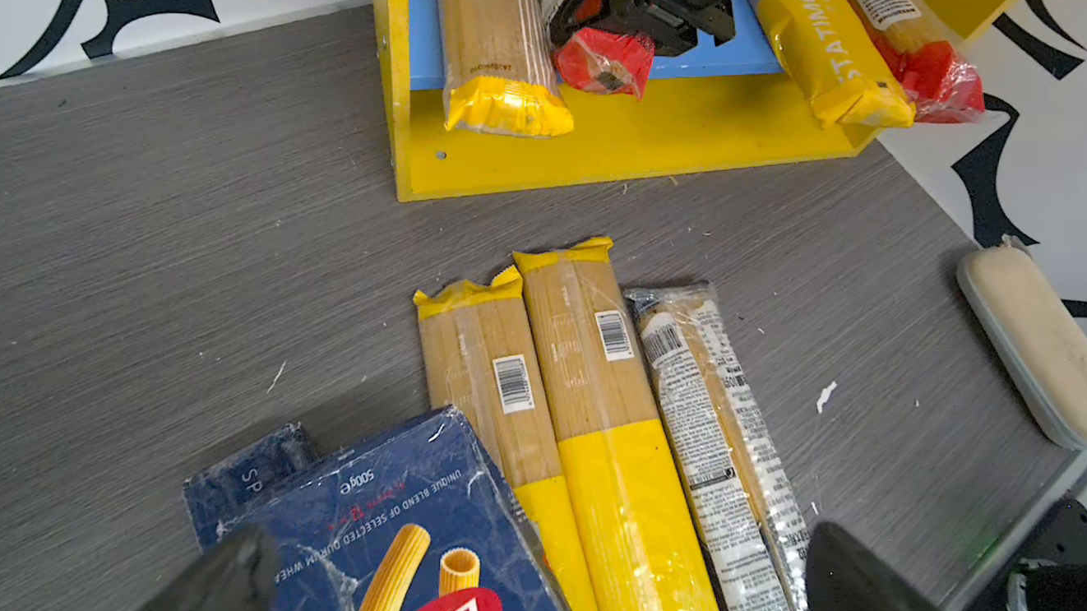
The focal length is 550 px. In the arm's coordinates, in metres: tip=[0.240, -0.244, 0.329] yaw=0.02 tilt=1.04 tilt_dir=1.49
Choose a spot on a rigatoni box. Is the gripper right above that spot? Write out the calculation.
Rigatoni box: pixel (432, 592)
Where the gripper would land: (451, 603)
Error right in the picture ≈ -0.010 m
Error up in the picture ≈ 0.005 m
Picture right, in the arm's axes = (cos(yaw), sin(yaw)) = (cos(0.02), sin(0.02)) = (1.000, 0.020)
Picture up, in the arm's axes = (-sin(yaw), cos(yaw)) = (-0.020, 1.000)
Move = error right × picture right + error up × picture up = -0.010 × (1.000, 0.020) + 0.005 × (-0.020, 1.000) = (-0.010, 0.005) m
Target = tip + move = (0.240, -0.244) + (-0.010, 0.005) = (0.230, -0.239) m
Length of the move = √((-0.010)² + 0.005²) = 0.011 m
Lined up (within 0.02 m)? 0.011 < 0.02, so yes
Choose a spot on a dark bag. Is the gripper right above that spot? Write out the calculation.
Dark bag: pixel (714, 420)
Where the gripper would land: (451, 603)
Error right in the picture ≈ 0.194 m
Error up in the picture ≈ 0.112 m
Picture right, in the arm's axes = (cos(yaw), sin(yaw)) = (cos(0.02), sin(0.02)) = (1.000, 0.020)
Picture up, in the arm's axes = (-sin(yaw), cos(yaw)) = (-0.020, 1.000)
Move = error right × picture right + error up × picture up = 0.194 × (1.000, 0.020) + 0.112 × (-0.020, 1.000) = (0.192, 0.116) m
Target = tip + move = (0.240, -0.244) + (0.192, 0.116) = (0.432, -0.128) m
Length of the move = √(0.192² + 0.116²) = 0.224 m
Lined up (within 0.02 m)? 0.224 ≥ 0.02, so no
